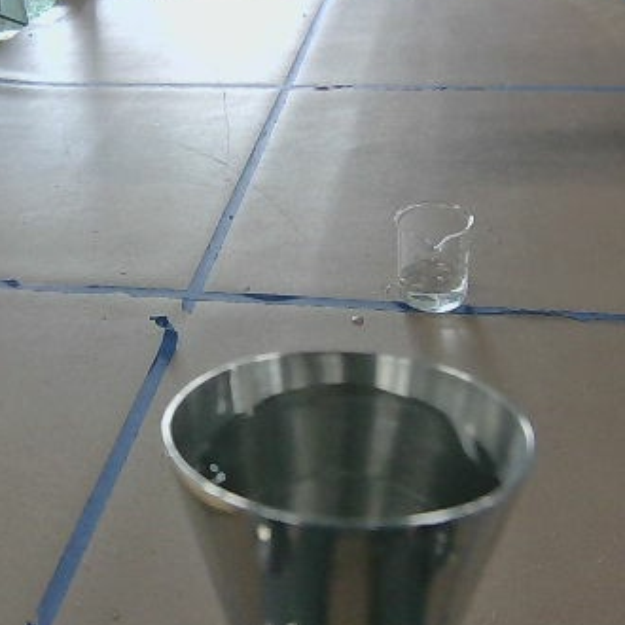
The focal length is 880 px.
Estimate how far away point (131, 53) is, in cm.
107.7
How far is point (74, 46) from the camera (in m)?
1.122
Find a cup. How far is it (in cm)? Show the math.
Pixel: (430, 281)
Edge pixels: (398, 256), (466, 256)
Apparent size = 466 − 398 = 68 px
Real size ≈ 4.4 cm
Depth = focal length × real size ÷ apparent size = 880 × 4.4 ÷ 68 = 56.9 cm
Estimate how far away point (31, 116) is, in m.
0.924
